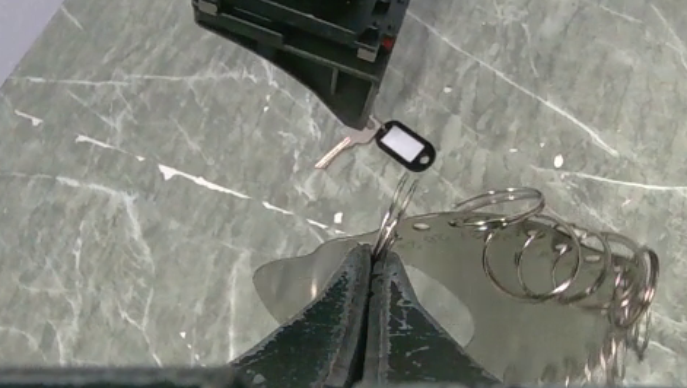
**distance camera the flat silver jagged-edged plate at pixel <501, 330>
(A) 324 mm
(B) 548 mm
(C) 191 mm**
A

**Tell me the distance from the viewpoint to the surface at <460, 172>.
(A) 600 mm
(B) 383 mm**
B

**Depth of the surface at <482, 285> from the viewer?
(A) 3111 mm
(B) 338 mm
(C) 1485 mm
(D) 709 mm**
B

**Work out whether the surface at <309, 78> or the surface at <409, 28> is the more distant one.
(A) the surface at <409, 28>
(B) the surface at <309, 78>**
A

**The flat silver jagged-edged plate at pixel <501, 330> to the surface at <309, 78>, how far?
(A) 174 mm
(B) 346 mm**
A

